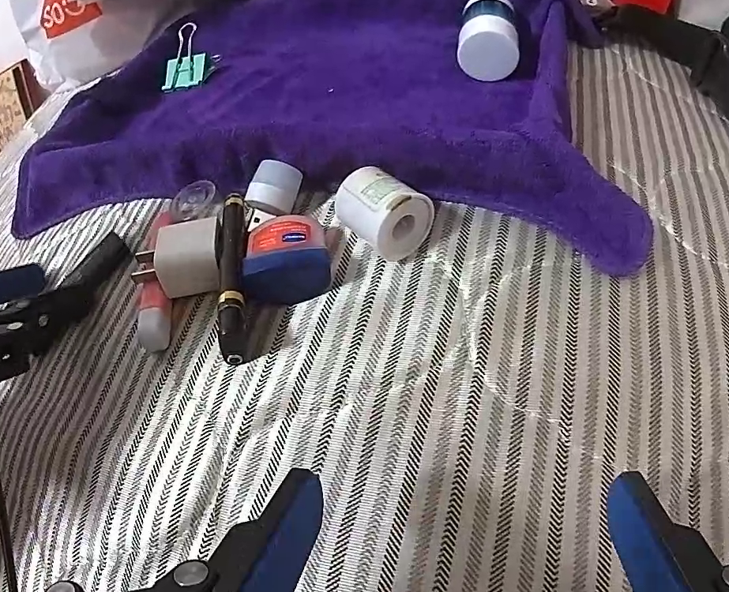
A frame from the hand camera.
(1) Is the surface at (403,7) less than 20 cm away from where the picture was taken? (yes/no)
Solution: No.
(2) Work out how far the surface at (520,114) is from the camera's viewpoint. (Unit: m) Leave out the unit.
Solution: 0.241
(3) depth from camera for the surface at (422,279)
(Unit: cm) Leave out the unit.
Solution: 19.3
